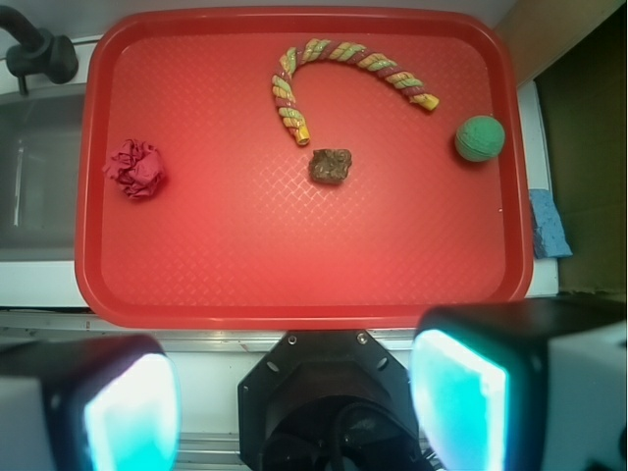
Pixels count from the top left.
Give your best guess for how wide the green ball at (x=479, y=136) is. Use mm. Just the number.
42
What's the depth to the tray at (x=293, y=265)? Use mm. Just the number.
297
